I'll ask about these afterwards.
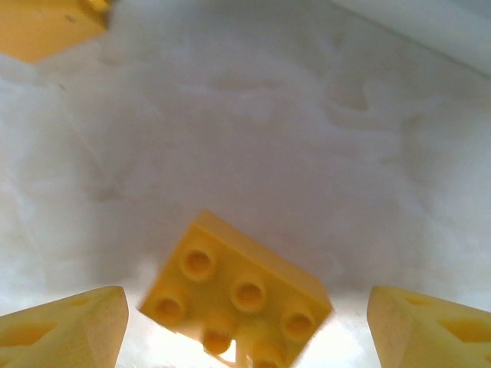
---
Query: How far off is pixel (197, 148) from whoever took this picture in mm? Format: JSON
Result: {"result_mm": 99}
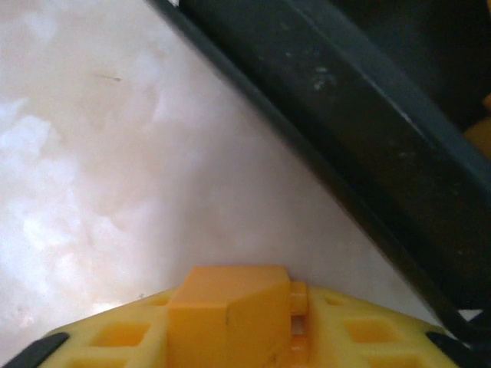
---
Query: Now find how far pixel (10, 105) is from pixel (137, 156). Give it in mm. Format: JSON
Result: {"result_mm": 54}
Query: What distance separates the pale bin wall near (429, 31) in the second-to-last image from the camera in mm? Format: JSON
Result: {"result_mm": 91}
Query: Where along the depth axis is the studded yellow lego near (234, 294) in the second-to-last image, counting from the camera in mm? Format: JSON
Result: {"result_mm": 81}
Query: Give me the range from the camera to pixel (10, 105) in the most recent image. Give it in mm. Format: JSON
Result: {"result_mm": 110}
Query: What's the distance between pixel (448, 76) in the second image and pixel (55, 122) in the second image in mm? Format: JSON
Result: {"result_mm": 130}
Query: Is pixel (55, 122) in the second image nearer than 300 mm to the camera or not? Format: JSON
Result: {"result": true}
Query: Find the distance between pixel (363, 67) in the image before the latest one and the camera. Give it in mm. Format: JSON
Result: {"result_mm": 94}
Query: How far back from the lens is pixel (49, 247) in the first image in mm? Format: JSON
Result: {"result_mm": 106}
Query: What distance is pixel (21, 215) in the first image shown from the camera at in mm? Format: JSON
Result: {"result_mm": 105}
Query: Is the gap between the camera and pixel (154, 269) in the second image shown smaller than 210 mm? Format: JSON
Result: {"result": true}
